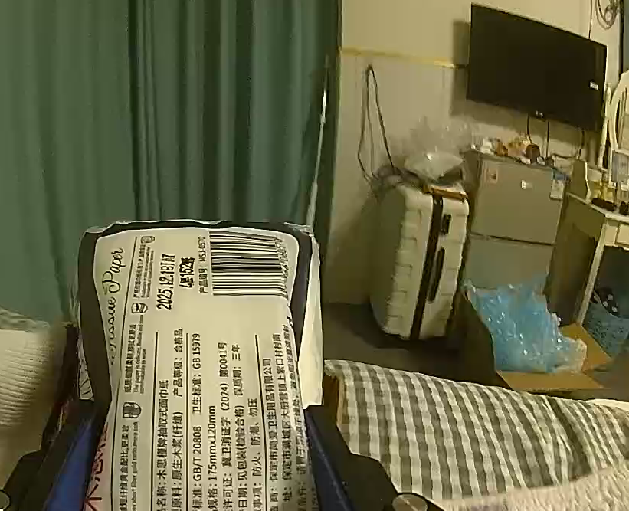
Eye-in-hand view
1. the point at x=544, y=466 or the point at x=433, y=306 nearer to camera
the point at x=544, y=466
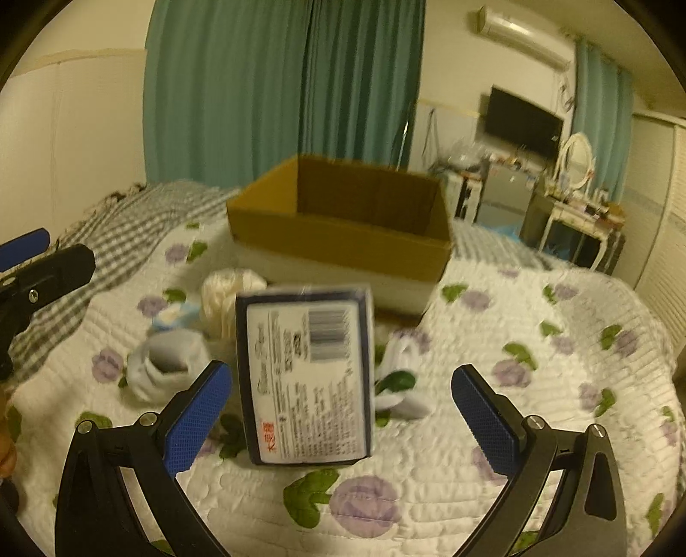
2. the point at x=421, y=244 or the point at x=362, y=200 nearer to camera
the point at x=421, y=244
